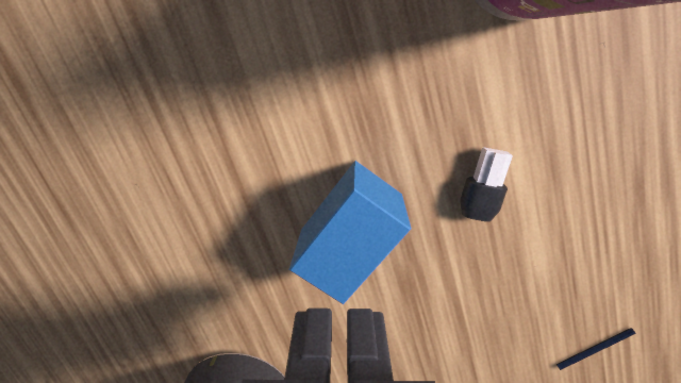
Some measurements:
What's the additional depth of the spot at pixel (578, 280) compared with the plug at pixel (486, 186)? My estimate is 2.8cm.
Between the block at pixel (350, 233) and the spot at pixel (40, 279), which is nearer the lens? Should be the block at pixel (350, 233).
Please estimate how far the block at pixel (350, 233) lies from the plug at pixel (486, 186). Best guess: 6.7cm.
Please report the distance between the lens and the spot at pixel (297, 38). I'd estimate 17.3cm.
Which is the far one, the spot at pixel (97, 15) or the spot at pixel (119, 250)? The spot at pixel (119, 250), it's more distant.
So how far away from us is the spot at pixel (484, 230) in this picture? Maybe 20.1cm.
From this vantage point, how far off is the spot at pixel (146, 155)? That's 19.5cm.
